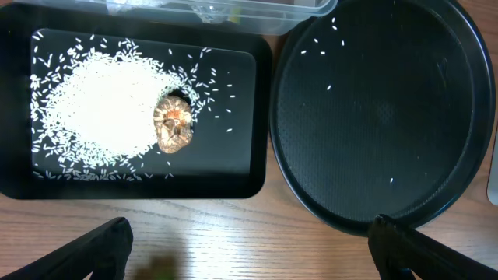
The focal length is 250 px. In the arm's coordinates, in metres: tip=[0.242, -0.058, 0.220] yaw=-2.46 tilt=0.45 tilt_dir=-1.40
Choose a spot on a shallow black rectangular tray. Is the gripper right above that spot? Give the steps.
Shallow black rectangular tray: at (216, 167)
Going straight down, the gripper lands at: (208, 154)
Gap right in the image ≈ 0.010 m
Gap up in the image ≈ -0.017 m
Image right, in the arm's axes = (cos(yaw), sin(yaw)) = (cos(-2.46), sin(-2.46)) = (-0.777, -0.630)
Image up, in the arm's axes = (-sin(yaw), cos(yaw)) = (0.630, -0.777)
Move = gap right * image right + gap up * image up = 0.010 * (-0.777, -0.630) + (-0.017) * (0.630, -0.777) = (-0.018, 0.007) m
Target = tip + move = (0.242, -0.058) + (-0.018, 0.007) = (0.224, -0.051) m
Length of the move = sqrt((-0.018)^2 + 0.007^2) = 0.019 m
Lined up (within 0.02 m)? 0.019 < 0.02, so yes
